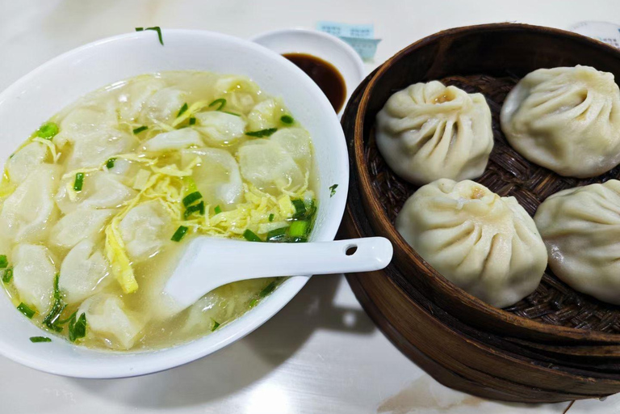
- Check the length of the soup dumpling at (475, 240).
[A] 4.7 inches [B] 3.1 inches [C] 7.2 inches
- [B] 3.1 inches
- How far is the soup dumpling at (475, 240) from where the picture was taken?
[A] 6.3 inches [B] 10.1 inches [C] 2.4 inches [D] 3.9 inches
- [B] 10.1 inches
